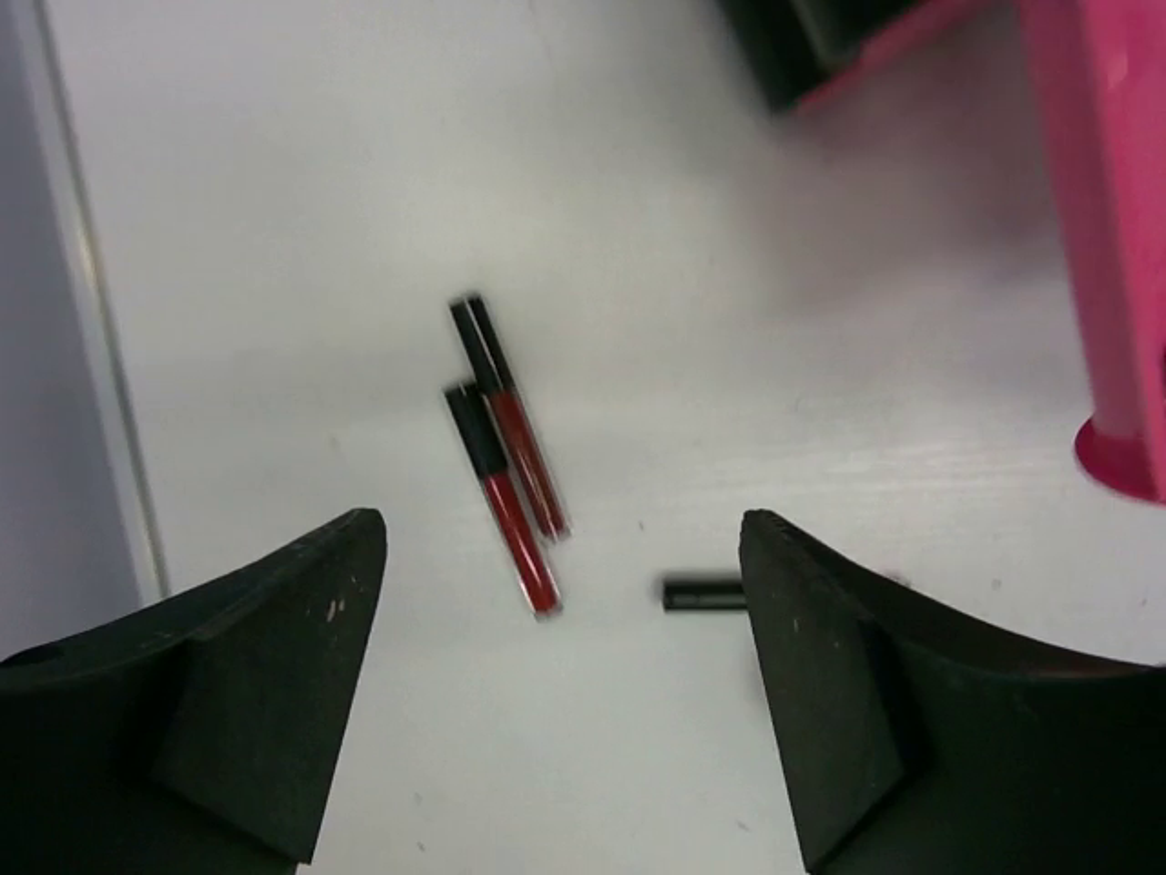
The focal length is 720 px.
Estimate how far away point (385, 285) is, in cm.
27.7
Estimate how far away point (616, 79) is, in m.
0.26
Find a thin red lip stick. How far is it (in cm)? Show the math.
Position in the image: (463, 400)
Endpoints: (458, 384), (549, 615)
Span in pixels = √((549 − 458)² + (615 − 384)²) = 248 px
True span ≈ 10.2 cm
Depth = focal length × true span ÷ span in pixels = 720 × 10.2 ÷ 248 = 29.6 cm
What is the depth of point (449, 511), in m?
0.30
